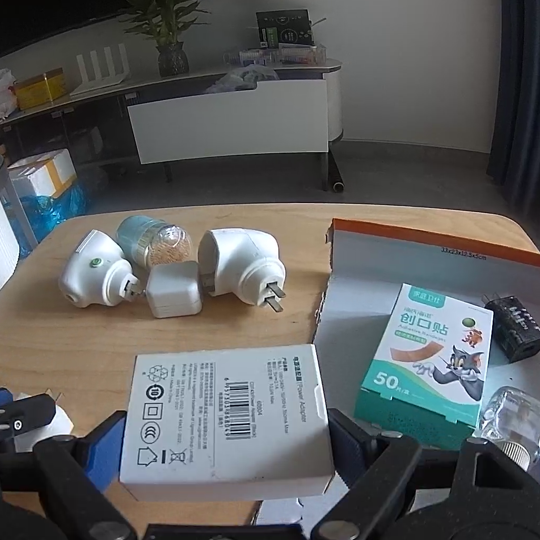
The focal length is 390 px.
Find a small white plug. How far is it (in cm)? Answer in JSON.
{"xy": [240, 262], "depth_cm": 26.7}
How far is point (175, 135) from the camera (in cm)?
106.4
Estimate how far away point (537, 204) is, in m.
0.918
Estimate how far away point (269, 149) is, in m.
1.061
